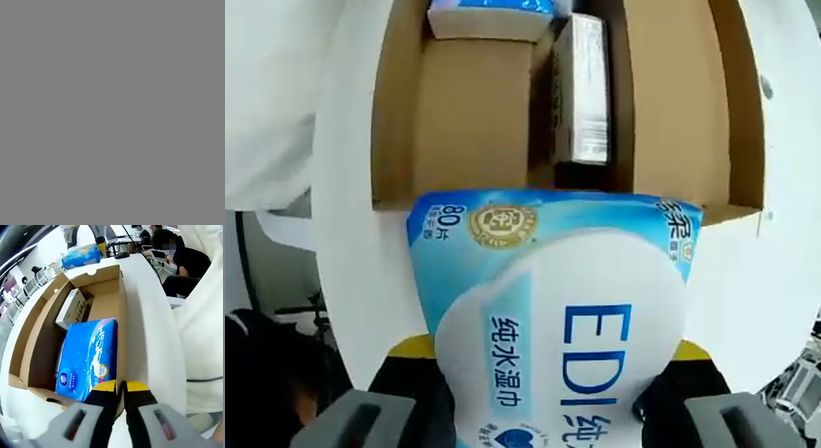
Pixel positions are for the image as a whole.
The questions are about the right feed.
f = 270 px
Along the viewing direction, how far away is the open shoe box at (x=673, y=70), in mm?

155 millimeters

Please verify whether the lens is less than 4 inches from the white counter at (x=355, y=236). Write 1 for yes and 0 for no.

0

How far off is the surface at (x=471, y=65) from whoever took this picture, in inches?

8.1 inches

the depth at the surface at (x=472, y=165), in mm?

222 millimeters

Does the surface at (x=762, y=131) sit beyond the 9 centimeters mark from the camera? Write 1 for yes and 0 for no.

1

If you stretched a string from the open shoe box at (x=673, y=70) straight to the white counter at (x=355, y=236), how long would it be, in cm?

30.6 centimeters

